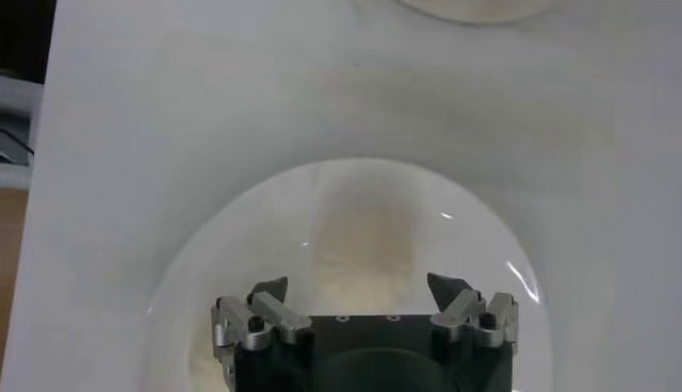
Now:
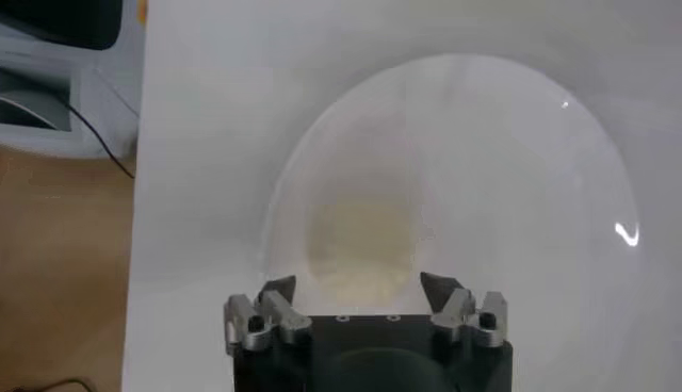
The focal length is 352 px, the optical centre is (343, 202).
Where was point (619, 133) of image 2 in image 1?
[535, 230]
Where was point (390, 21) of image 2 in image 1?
[297, 117]
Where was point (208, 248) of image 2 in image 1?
[92, 346]
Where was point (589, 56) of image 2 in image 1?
[505, 154]
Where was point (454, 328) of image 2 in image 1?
on the gripper
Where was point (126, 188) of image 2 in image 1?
hidden
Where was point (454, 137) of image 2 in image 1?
[357, 237]
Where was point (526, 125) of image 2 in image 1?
[433, 225]
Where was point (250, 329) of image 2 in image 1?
on the gripper
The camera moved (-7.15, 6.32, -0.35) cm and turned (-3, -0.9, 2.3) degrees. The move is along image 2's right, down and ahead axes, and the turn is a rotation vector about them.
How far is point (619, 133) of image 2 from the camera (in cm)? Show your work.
Match in image 1: (535, 230)
Lens distortion: small
Without the rotation = (535, 230) rotated by (3, 0.9, -2.3) degrees = (542, 204)
Disparity in x = 542 - 619 = -77 px
Pixels from centre = 542 - 343 = 199 px
Depth = (focal length * move right - pixels from centre * move ahead) / disparity = (352 * (-7.15) - 199 * (-0.35)) / (-77) = (-2516.8 - (-69.65)) / (-77) = -2447.15 / (-77) = 31.8 cm
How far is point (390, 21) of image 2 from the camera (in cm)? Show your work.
Match in image 1: (297, 117)
Lens distortion: small
Without the rotation = (297, 117) rotated by (3, 0.9, -2.3) degrees = (298, 99)
Disparity in x = 298 - 390 = -92 px
Pixels from centre = 298 - 343 = -45 px
Depth = (focal length * move right - pixels from centre * move ahead) / disparity = (352 * (-7.15) - (-45) * (-0.35)) / (-92) = (-2516.8 - 15.75) / (-92) = -2532.55 / (-92) = 27.5 cm
